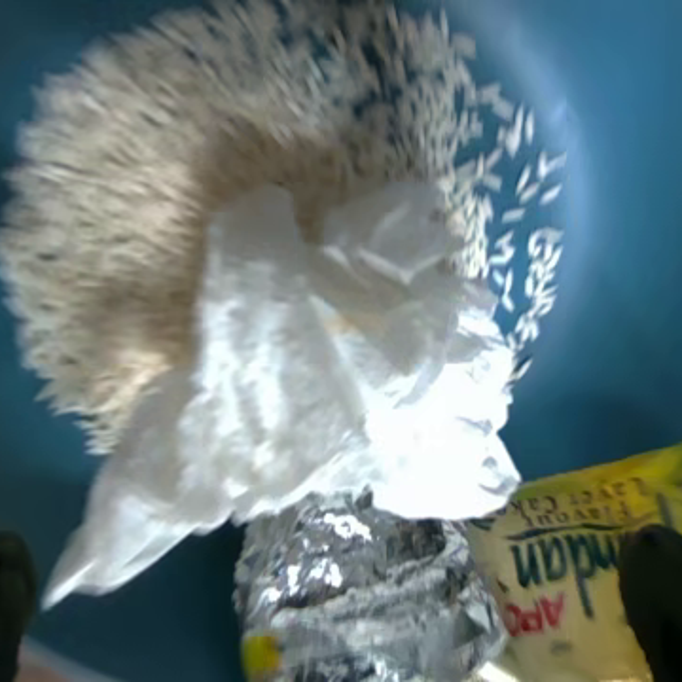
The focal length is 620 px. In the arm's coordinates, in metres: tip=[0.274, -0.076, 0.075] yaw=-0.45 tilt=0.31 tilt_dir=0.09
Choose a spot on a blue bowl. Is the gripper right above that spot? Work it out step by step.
Blue bowl: at (654, 74)
Going straight down, the gripper lands at: (286, 472)
Error right in the picture ≈ 0.102 m
Error up in the picture ≈ 0.080 m
Picture right, in the arm's axes = (cos(yaw), sin(yaw)) = (cos(-0.45), sin(-0.45)) = (0.900, -0.435)
Picture up, in the arm's axes = (-sin(yaw), cos(yaw)) = (0.435, 0.900)
Move = error right × picture right + error up × picture up = 0.102 × (0.900, -0.435) + 0.080 × (0.435, 0.900) = (0.127, 0.028) m
Target = tip + move = (0.274, -0.076) + (0.127, 0.028) = (0.401, -0.048) m
Length of the move = √(0.127² + 0.028²) = 0.130 m
Lined up (within 0.02 m)? 0.130 ≥ 0.02, so no
